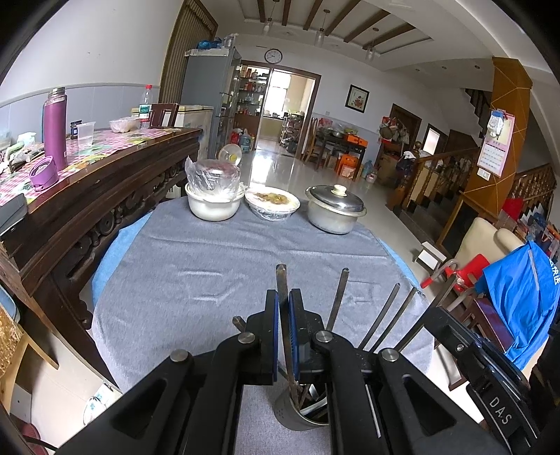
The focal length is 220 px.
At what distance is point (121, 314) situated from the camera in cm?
29.5

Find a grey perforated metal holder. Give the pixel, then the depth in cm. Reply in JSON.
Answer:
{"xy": [291, 415], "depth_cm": 18.3}

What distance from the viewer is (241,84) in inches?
145.48

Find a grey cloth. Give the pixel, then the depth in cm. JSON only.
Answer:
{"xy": [210, 266], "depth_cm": 46.1}

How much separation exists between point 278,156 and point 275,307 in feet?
14.916

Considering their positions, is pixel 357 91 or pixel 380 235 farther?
pixel 357 91

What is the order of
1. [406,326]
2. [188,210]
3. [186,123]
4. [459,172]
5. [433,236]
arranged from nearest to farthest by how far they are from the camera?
[406,326]
[188,210]
[186,123]
[433,236]
[459,172]

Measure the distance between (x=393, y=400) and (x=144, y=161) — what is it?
68.7 centimetres

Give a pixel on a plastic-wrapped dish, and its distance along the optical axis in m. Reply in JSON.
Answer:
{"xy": [273, 204], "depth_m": 0.739}

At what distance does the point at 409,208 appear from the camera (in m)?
2.929

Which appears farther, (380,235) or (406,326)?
(380,235)

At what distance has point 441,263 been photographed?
164.3cm

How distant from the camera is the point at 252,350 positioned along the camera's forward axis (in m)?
0.076

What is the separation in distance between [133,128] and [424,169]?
3.521m

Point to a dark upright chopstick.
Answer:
[282, 277]

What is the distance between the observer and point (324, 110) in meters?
4.031

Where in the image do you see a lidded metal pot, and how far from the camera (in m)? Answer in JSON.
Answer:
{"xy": [334, 210], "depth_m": 0.646}

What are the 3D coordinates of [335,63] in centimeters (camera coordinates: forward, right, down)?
(335.7, 121.5, -382.3)

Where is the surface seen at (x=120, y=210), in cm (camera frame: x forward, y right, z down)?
(45.6, -42.7, -7.9)

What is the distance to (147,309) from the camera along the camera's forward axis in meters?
0.325

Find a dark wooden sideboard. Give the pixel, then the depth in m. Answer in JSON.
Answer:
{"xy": [105, 196], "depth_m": 0.365}

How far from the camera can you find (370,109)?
155.16 inches

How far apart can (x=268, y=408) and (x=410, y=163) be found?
3.400 meters
